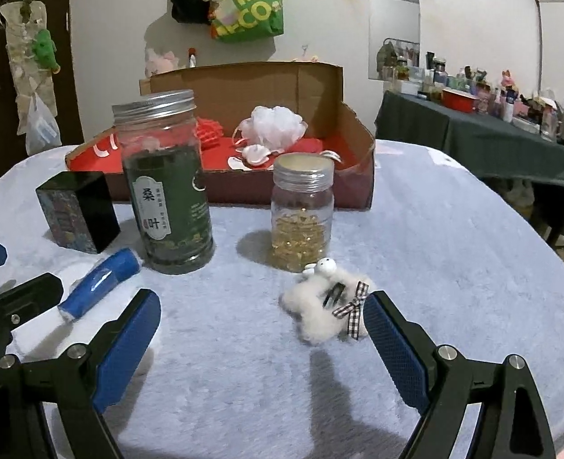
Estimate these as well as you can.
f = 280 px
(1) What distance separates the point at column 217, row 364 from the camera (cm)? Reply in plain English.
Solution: Along the camera's viewing axis, the point at column 217, row 364 is 13.6 centimeters out.
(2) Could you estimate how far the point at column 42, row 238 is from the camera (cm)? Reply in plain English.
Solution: The distance between the lens and the point at column 42, row 238 is 21.9 centimeters.
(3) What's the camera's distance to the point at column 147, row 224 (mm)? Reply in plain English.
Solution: From where the picture was taken, the point at column 147, row 224 is about 174 millimeters away.
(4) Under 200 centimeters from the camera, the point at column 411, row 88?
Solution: Yes
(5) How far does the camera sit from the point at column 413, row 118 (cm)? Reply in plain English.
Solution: From the lens, the point at column 413, row 118 is about 95.5 centimeters away.
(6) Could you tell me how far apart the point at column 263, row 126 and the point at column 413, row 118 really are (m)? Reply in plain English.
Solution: distance from the point at column 263, row 126 to the point at column 413, row 118 is roughly 0.844 meters
